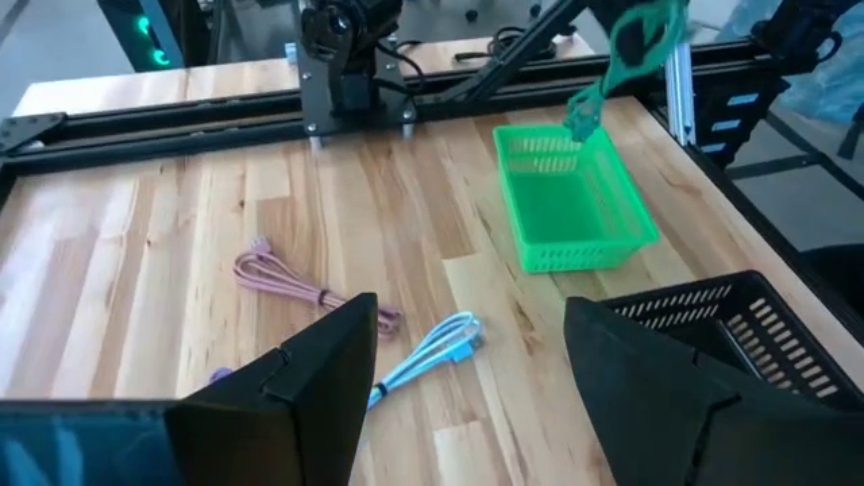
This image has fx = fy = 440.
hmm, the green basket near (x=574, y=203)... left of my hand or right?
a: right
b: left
a
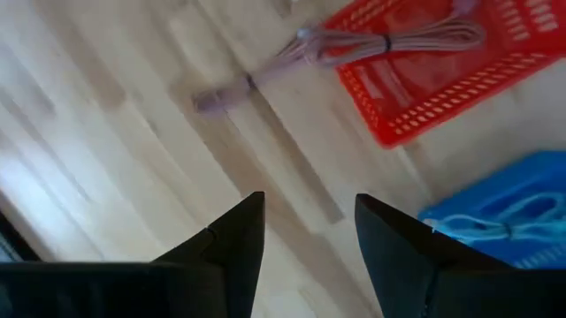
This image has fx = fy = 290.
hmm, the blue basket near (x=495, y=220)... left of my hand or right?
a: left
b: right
b
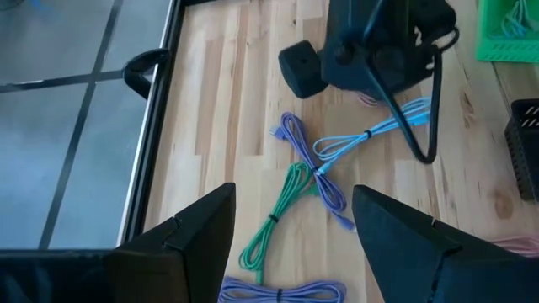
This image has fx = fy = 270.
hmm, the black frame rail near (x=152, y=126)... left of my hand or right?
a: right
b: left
b
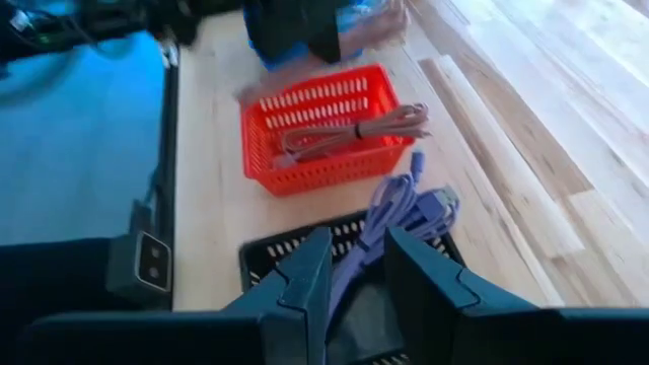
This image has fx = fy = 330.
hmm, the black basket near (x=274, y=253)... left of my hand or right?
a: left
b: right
a
